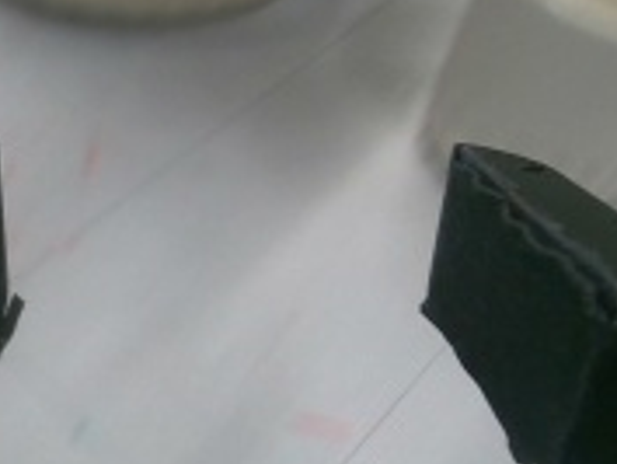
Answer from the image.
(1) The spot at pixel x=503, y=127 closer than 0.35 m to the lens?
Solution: Yes
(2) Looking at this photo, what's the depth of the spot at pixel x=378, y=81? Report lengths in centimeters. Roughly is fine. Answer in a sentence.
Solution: Measured from the camera, the spot at pixel x=378, y=81 is 26 cm away.
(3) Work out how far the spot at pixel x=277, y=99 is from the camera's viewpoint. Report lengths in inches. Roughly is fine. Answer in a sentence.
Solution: In camera coordinates, the spot at pixel x=277, y=99 has a depth of 10 in.
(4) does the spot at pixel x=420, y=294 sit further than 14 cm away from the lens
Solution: Yes
